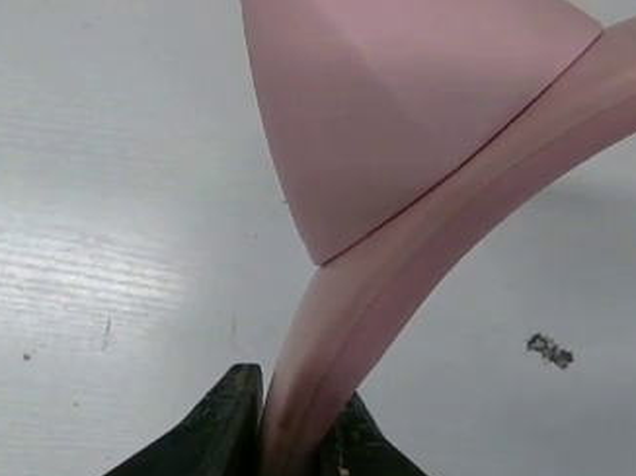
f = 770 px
closer: the point at 149,356 or the point at 338,28: point at 338,28
estimated depth of the point at 605,371 (centimetres): 43
the point at 586,334 distance to camera (centimetres): 43
the point at 373,285 z distance from camera (centimetres): 10
the point at 412,92 camera distance (centimetres): 10
